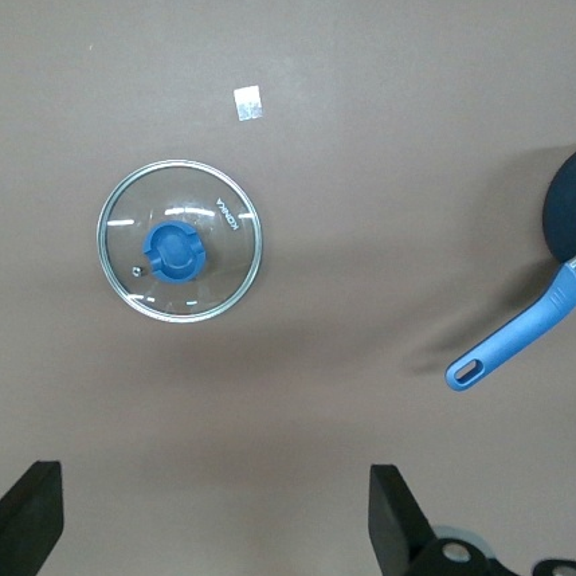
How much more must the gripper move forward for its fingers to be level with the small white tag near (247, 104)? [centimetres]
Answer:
around 37.4 centimetres
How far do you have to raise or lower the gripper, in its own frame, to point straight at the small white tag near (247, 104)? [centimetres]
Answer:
up by 20.3 centimetres
